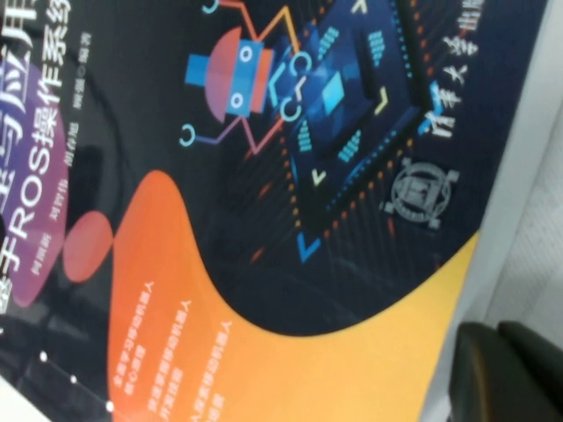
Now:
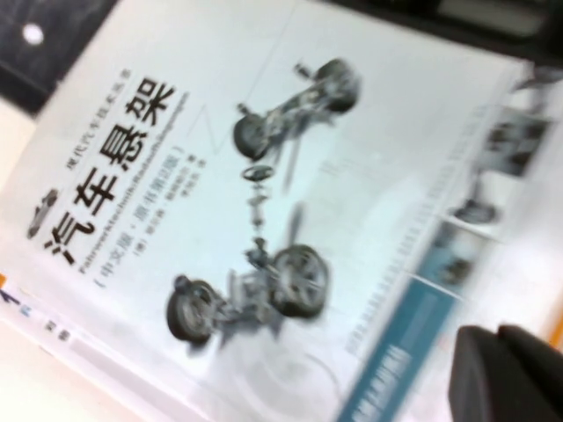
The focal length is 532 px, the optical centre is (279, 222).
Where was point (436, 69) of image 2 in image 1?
out of view
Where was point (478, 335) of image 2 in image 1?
on the gripper
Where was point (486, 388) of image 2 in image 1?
on the gripper
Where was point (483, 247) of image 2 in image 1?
out of view
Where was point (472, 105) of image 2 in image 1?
out of view
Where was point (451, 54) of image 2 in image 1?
out of view
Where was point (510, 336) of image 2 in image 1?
on the gripper
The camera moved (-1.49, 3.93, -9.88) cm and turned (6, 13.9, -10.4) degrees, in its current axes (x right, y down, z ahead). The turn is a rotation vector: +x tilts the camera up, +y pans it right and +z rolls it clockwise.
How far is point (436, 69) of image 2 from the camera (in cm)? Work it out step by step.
Same point in image 1: out of view, so can't triangulate
Estimated depth ≈ 23.4 cm
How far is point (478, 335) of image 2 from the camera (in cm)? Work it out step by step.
Same point in image 1: it moves with the camera, so can't triangulate
Estimated depth ≈ 10.9 cm
